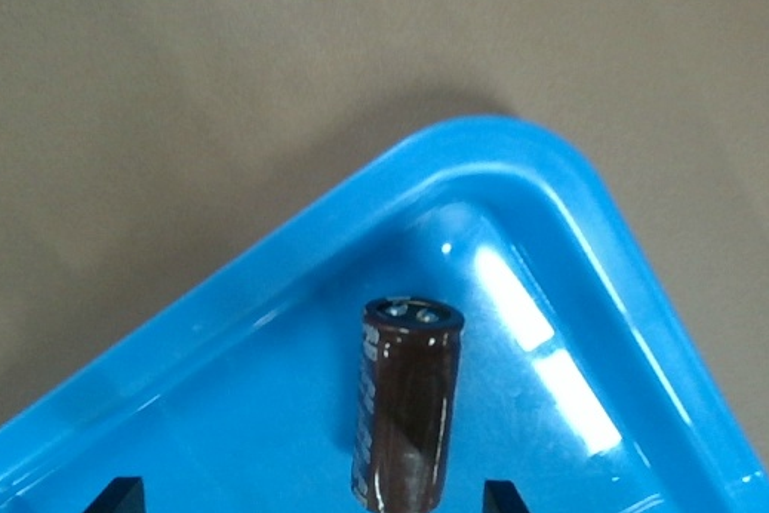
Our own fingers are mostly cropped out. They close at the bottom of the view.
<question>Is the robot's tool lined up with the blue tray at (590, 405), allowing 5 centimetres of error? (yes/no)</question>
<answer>No</answer>
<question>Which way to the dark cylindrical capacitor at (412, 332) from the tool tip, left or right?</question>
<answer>Right</answer>
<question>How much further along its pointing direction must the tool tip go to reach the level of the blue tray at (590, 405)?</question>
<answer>2.9 centimetres</answer>
